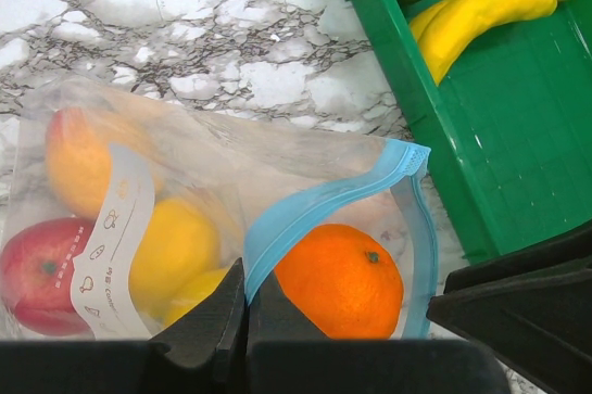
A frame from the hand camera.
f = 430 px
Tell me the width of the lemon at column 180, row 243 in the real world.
About 42 mm
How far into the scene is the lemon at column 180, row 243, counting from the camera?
About 270 mm
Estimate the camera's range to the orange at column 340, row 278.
About 200 mm
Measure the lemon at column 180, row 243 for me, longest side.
About 75 mm
